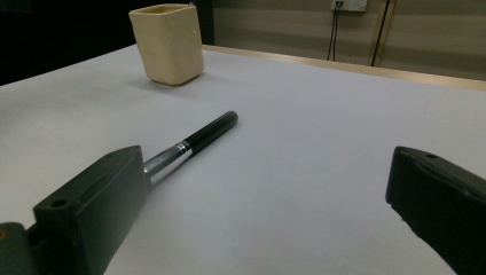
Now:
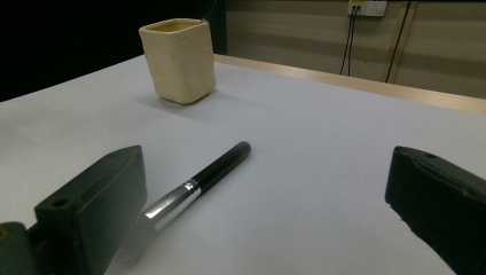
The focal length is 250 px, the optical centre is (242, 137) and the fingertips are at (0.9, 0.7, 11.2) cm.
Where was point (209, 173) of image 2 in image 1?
[199, 137]
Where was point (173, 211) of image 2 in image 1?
[167, 167]
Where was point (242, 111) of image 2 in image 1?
[230, 89]
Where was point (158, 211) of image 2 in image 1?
[153, 166]
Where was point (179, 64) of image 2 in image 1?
[168, 45]
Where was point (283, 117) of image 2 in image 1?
[269, 93]
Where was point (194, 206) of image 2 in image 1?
[186, 165]
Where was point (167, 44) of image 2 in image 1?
[157, 25]
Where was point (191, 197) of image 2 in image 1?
[183, 157]
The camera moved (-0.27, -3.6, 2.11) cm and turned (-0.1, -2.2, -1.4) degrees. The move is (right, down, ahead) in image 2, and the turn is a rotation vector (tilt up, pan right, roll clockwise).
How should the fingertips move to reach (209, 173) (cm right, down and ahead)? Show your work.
Match in image 1: (199, 137)
Lens distortion: small
With the camera's turn undone = (199, 137) rotated by (0.1, 2.2, 1.4) degrees = (209, 136)
Parallax in y = 136 − 173 = -37 px
Pixels from centre = 136 − 137 = -1 px
Depth = (focal length × move down − pixels from centre × move ahead) / parallax = (250 × (-3.6) − (-1) × 2.11) / (-37) = (-900 − (-2.11)) / (-37) = -897.89 / (-37) = 24.3 cm
Right of the camera = (x − centre x) × depth / focal length = (209 − 242) × 24.3 / 250 = -3.2 cm
Down from the camera = (y − centre y) × depth / focal length = (173 − 137) × 24.3 / 250 = 3.5 cm
Offset = (right, down, depth) − fingertips = (-3.2, 3.5, 24.3) − (0.9, 0.7, 11.2) = (-4.1, 2.8, 13.1) cm
Between the fingers? no
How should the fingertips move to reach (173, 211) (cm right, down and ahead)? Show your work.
Match in image 1: (167, 167)
Lens distortion: small
With the camera's turn undone = (167, 167) rotated by (0.1, 2.2, 1.4) degrees = (177, 165)
Parallax in y = 165 − 211 = -46 px
Pixels from centre = 165 − 137 = 28 px
Depth = (focal length × move down − pixels from centre × move ahead) / parallax = (250 × (-3.6) − 28 × 2.11) / (-46) = (-900 − 59.08) / (-46) = -959.08 / (-46) = 20.8 cm
Right of the camera = (x − centre x) × depth / focal length = (173 − 242) × 20.8 / 250 = -5.7 cm
Down from the camera = (y − centre y) × depth / focal length = (211 − 137) × 20.8 / 250 = 6.2 cm
Offset = (right, down, depth) − fingertips = (-5.7, 6.2, 20.8) − (0.9, 0.7, 11.2) = (-6.6, 5.5, 9.6) cm
Between the fingers? no
